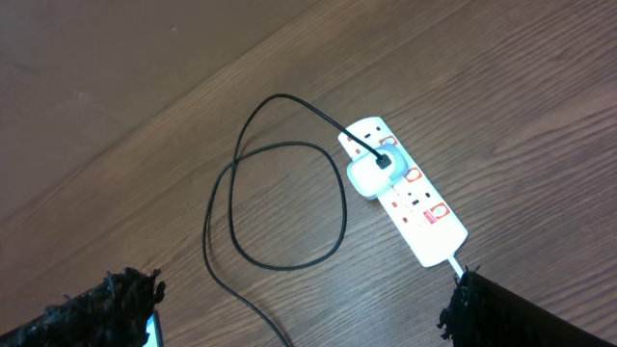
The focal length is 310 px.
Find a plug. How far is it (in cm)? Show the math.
Location: (373, 173)
Edge pixels: (353, 186), (402, 155)
Span in pixels = √((402 − 353)² + (186 − 155)²) = 58 px
Real span ≈ 6.8 cm
Distance = focal length × real span / span in pixels = 310 × 6.8 / 58 = 36.3 cm
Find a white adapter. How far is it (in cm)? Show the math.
Location: (397, 183)
Edge pixels: (388, 213), (429, 181)
Span in pixels = √((429 − 388)² + (213 − 181)²) = 52 px
Real span ≈ 6.4 cm
Distance = focal length × real span / span in pixels = 310 × 6.4 / 52 = 38.2 cm
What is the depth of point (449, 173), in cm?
39.9
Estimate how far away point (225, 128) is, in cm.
53.7
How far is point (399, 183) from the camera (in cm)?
39.0
